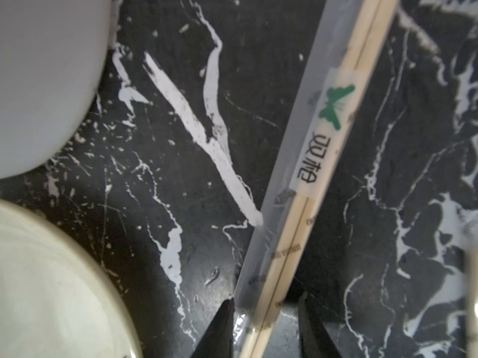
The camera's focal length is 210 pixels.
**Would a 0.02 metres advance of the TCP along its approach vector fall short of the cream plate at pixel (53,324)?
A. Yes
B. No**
B

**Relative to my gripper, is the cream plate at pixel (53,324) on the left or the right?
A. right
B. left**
B

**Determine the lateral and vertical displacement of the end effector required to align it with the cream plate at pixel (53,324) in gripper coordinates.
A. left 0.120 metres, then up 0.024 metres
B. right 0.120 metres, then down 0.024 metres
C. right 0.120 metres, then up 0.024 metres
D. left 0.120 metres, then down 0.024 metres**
D

